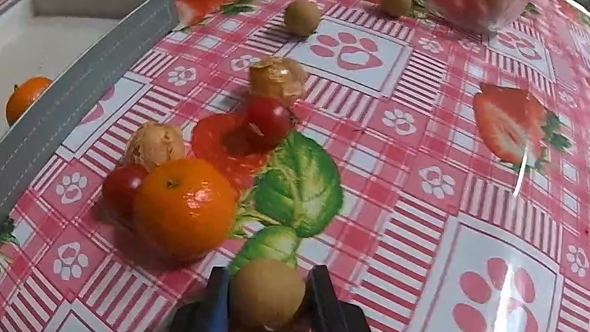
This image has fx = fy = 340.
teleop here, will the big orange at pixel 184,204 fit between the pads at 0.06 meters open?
yes

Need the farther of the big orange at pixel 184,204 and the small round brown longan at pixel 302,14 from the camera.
the small round brown longan

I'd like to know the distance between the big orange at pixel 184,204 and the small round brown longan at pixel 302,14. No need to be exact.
about 0.16 meters

